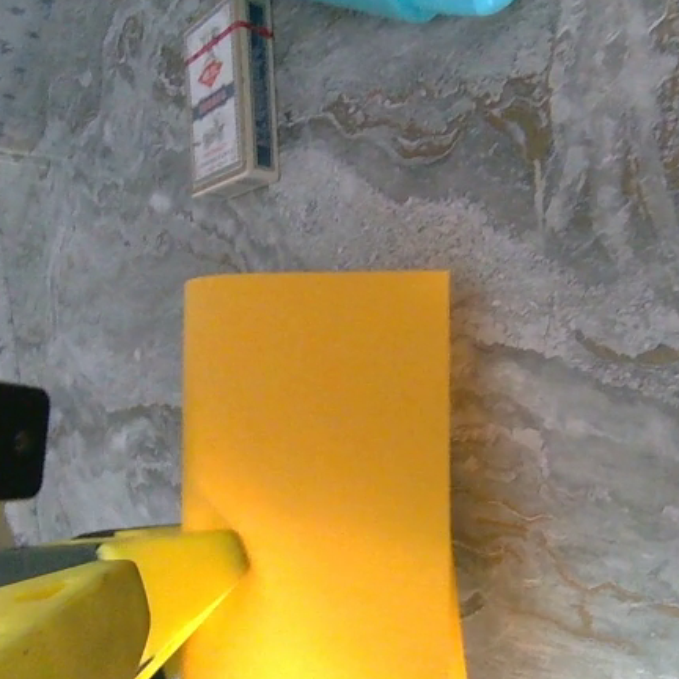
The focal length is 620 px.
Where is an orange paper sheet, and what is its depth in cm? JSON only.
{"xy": [319, 373], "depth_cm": 20.0}
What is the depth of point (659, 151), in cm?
16.8
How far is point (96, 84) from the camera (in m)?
0.475
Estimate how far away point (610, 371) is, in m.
0.182
